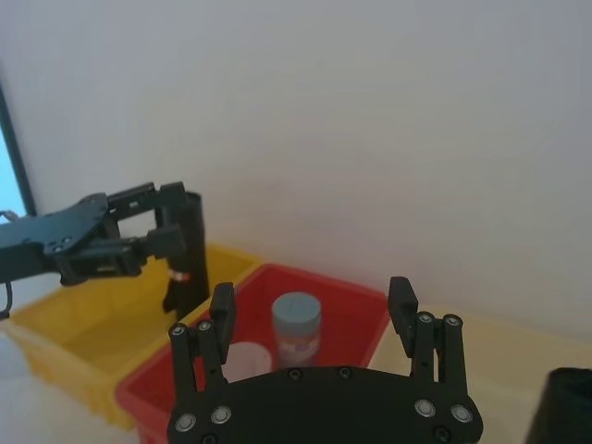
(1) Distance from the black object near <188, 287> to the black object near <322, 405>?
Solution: 37.5 cm
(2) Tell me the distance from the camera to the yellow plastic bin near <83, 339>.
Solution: 43.3 cm
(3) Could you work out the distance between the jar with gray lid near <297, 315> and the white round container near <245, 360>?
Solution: 7.4 cm
